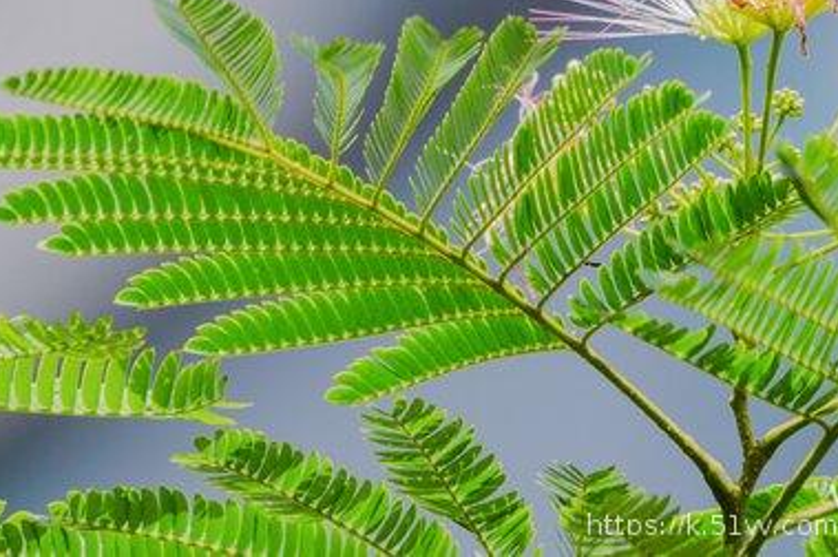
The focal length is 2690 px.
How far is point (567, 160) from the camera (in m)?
0.355
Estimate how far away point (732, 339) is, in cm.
34.7
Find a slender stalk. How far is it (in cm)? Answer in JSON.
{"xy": [768, 93], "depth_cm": 35.7}
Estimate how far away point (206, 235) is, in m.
0.345
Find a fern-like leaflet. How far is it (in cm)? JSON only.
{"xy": [348, 217], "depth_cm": 34.6}
